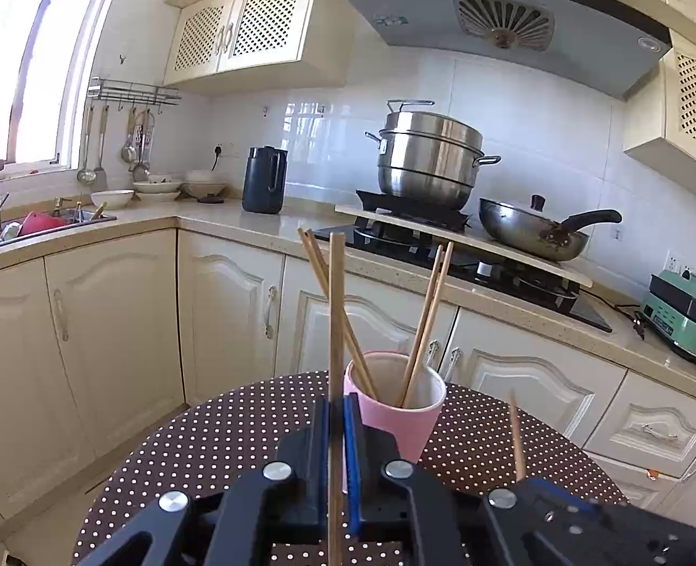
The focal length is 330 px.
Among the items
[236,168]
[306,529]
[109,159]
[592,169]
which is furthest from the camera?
[236,168]

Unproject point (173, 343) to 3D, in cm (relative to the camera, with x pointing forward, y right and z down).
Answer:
(100.1, -58.9, 19.4)

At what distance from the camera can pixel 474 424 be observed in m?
0.370

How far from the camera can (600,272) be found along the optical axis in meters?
0.951

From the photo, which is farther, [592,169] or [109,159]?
[109,159]

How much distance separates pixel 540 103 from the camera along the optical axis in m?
0.910

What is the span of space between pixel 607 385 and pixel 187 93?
74.42 inches

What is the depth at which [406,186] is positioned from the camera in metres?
0.821

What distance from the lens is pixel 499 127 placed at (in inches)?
39.37

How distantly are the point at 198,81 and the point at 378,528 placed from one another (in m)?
1.556

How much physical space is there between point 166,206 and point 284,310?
2.143 ft

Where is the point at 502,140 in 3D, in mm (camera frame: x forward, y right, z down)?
(1007, 542, -510)

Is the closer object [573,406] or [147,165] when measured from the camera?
[573,406]

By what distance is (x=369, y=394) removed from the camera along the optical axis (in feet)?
0.851

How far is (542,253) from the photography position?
70.2 centimetres

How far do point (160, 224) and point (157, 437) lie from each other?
755 millimetres

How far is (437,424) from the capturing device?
14.29 inches

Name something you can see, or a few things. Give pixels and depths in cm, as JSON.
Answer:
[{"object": "wok", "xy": [535, 231], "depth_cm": 67.6}, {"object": "pink cup", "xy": [402, 419], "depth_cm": 21.6}, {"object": "steel pot", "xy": [429, 161], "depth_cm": 77.8}, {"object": "black kettle", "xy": [264, 180], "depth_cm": 105.7}]
